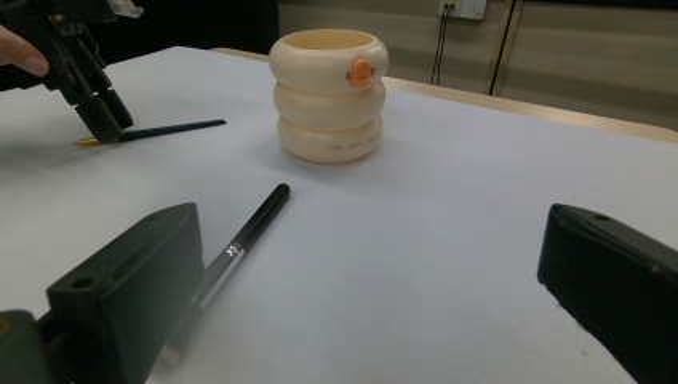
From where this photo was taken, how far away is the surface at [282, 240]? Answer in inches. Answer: 9.3 in.
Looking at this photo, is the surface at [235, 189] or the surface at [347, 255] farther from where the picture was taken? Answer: The surface at [235, 189].
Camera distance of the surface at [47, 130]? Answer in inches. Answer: 14.8 in.
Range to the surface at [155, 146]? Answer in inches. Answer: 13.6 in.
